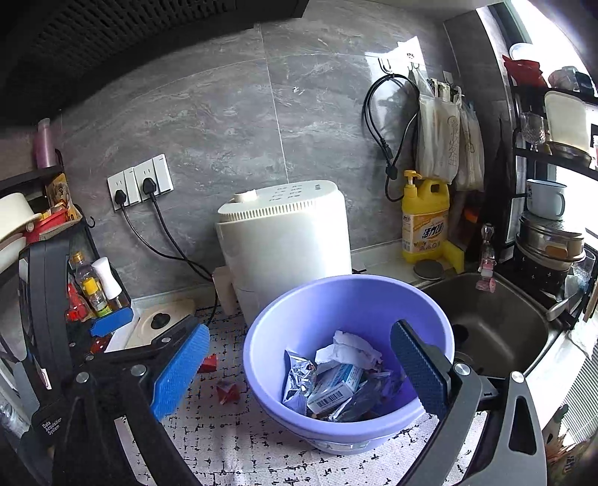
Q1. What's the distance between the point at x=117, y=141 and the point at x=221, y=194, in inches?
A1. That's roughly 12.3 in.

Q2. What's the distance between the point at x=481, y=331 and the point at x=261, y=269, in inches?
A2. That's roughly 22.9 in.

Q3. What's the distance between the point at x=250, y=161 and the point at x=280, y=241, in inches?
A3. That's roughly 10.3 in.

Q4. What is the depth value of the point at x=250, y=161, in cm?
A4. Close to 46.0 cm.

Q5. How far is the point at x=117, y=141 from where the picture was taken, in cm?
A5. 36.5 cm.

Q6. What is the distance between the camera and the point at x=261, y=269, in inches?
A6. 12.4 in.

